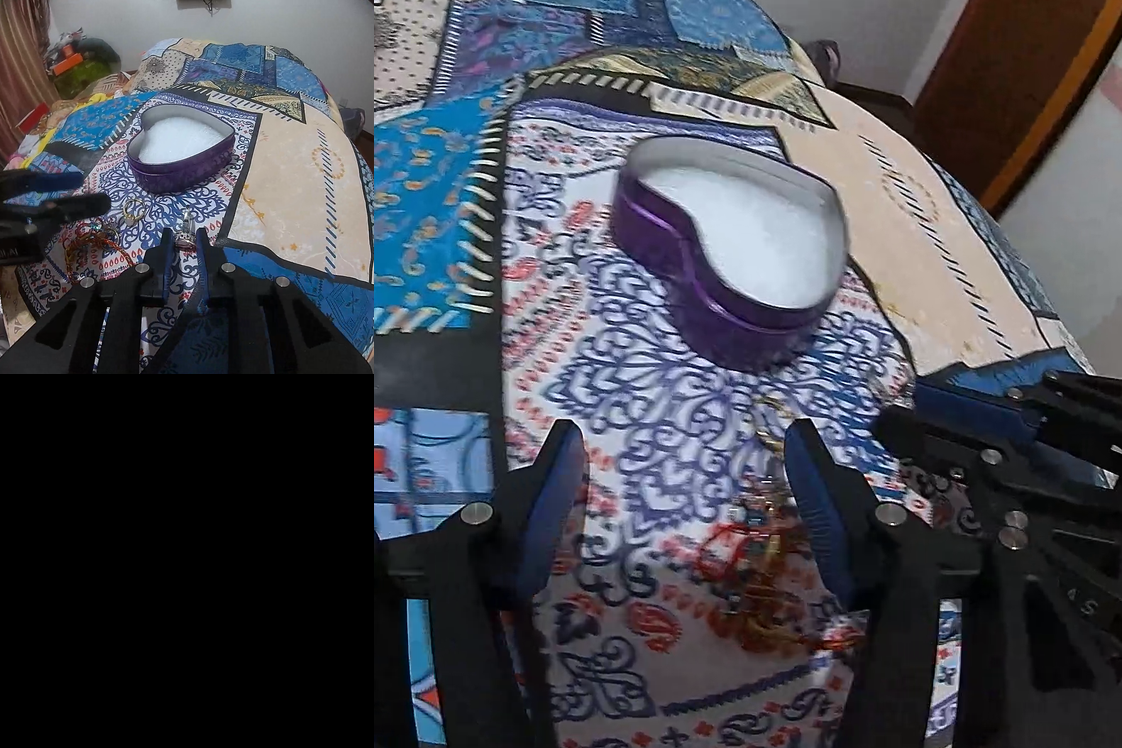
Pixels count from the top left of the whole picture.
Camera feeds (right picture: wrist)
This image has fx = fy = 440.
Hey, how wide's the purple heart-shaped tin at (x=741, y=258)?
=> 9.0 centimeters
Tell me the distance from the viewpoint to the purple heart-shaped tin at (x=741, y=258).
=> 15.7 centimeters
